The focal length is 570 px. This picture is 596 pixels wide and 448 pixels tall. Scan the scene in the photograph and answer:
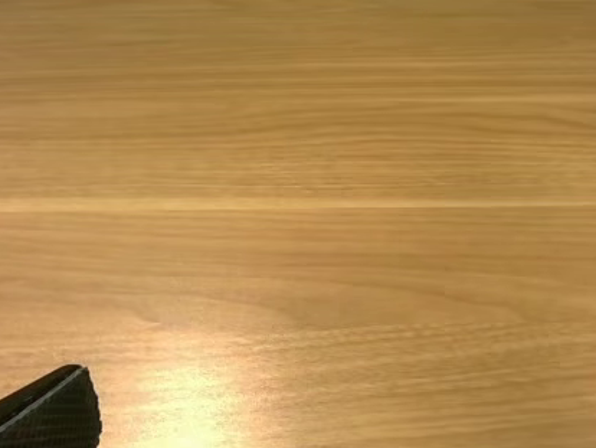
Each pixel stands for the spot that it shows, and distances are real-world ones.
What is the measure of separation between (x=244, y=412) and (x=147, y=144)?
0.631 ft

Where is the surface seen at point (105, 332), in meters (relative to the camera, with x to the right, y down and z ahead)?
(-0.084, 0.047, 0.258)

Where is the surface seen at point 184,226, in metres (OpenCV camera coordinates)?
(-0.058, 0.001, 0.304)

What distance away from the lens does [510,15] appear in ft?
1.577

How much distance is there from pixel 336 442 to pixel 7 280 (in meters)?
0.175

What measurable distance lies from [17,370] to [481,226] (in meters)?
0.226

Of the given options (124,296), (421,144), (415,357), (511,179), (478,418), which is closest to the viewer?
(478,418)

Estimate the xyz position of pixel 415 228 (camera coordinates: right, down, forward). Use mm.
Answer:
(62, 2, 295)

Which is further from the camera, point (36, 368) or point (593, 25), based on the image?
point (593, 25)

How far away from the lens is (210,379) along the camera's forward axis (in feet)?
0.783

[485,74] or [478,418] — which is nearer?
[478,418]

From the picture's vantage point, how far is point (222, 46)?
447mm

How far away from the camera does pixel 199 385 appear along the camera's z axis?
23.7 cm

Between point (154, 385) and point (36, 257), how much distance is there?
0.102 metres

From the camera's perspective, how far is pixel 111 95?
1.312 ft

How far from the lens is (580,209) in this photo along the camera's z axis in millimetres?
301

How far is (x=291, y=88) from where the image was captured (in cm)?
40.0

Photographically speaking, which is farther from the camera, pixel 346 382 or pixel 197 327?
pixel 197 327

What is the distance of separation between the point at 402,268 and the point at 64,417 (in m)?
0.215

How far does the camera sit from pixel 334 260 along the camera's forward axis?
0.928ft

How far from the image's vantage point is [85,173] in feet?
1.112

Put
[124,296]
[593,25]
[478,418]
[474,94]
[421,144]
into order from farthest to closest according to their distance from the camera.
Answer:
[593,25], [474,94], [421,144], [124,296], [478,418]

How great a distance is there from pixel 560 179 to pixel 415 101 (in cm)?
11.4
